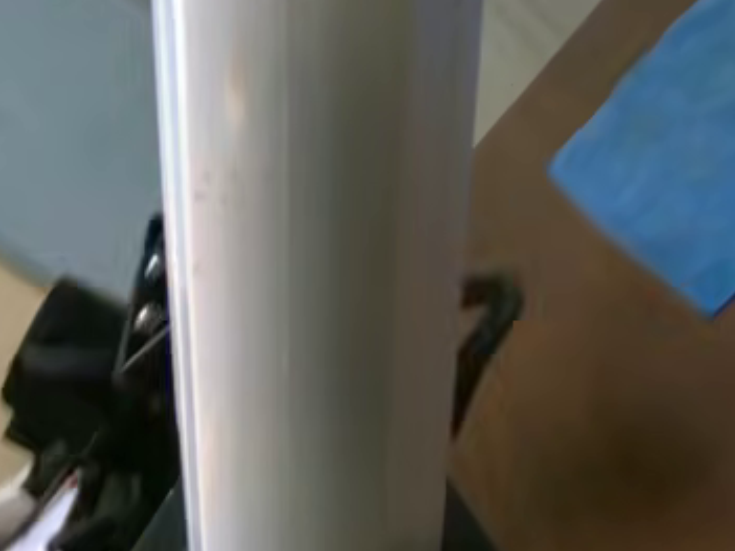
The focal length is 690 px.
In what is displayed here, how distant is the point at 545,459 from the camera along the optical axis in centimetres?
45.9

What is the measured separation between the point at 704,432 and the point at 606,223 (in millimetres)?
218

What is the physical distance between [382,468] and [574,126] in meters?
0.677

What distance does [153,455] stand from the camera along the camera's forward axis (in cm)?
33.1

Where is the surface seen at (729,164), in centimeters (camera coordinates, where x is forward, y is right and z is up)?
(47.7, 24.0, 7.4)

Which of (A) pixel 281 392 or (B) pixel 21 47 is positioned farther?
(B) pixel 21 47

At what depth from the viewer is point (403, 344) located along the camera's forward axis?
0.066 meters

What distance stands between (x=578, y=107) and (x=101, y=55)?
1092 millimetres

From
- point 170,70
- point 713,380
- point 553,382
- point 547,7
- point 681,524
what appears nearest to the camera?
point 170,70

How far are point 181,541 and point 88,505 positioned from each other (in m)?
0.288

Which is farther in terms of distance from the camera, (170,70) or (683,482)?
(683,482)

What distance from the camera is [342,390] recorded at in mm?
64

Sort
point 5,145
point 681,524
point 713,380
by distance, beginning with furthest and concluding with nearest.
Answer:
point 5,145
point 713,380
point 681,524

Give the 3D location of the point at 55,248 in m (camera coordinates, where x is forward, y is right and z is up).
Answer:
(1.391, -0.658, 0.057)

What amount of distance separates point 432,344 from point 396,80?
1.04 inches

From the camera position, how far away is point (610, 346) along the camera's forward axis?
471 millimetres

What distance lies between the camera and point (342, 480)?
0.066 metres

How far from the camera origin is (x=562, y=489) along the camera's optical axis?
0.431m

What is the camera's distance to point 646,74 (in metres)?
0.636

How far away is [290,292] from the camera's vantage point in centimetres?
6.1

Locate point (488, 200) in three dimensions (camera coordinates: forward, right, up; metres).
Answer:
(0.760, 0.130, 0.082)

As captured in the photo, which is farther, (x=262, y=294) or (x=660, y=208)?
(x=660, y=208)
